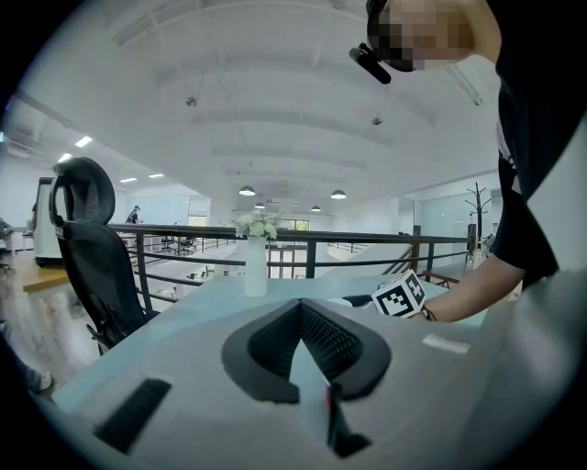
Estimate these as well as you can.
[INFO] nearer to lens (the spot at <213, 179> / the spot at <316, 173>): the spot at <213, 179>
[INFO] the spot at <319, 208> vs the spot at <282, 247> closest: the spot at <319, 208>
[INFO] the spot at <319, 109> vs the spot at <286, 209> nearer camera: the spot at <319, 109>
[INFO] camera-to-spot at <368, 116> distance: 8 ft
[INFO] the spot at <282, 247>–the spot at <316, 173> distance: 15 ft
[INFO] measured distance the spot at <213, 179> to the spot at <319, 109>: 13 ft
